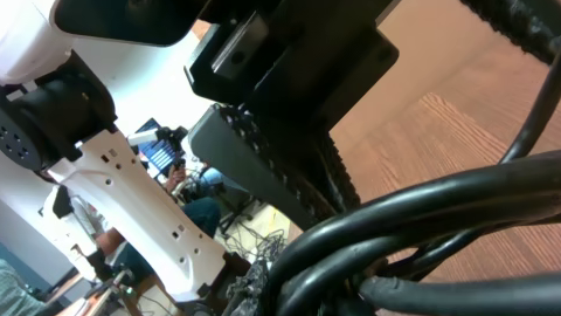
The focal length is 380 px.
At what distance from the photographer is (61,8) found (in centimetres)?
9.0

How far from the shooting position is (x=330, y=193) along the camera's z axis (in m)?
0.146

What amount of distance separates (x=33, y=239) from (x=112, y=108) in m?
4.315

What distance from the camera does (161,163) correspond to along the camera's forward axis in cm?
245.2

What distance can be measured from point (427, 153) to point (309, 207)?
596 millimetres

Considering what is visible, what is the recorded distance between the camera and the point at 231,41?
0.434 ft

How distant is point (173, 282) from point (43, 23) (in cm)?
27.6

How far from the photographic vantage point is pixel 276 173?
0.125 meters

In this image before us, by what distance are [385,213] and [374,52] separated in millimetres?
102

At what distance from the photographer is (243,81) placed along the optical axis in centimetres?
14.3

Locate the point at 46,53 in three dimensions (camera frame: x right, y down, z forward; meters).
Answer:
(-0.189, -0.085, 0.314)

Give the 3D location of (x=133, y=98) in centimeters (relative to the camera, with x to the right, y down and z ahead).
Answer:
(-149.3, -60.8, 395.0)

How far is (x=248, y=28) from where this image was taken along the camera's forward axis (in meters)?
0.127

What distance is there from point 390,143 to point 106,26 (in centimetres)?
76.4

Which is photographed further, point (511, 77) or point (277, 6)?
point (511, 77)

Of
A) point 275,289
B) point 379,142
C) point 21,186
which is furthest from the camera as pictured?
point 21,186

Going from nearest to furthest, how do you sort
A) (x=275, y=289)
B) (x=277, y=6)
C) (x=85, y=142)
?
(x=275, y=289) < (x=277, y=6) < (x=85, y=142)

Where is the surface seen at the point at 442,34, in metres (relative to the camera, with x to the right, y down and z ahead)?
(0.377, -0.287, 0.847)

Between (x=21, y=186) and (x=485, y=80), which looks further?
(x=21, y=186)

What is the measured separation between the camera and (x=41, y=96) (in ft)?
1.150

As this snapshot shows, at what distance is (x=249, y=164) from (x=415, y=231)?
0.075 metres

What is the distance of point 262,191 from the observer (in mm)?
127

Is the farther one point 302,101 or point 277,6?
point 302,101
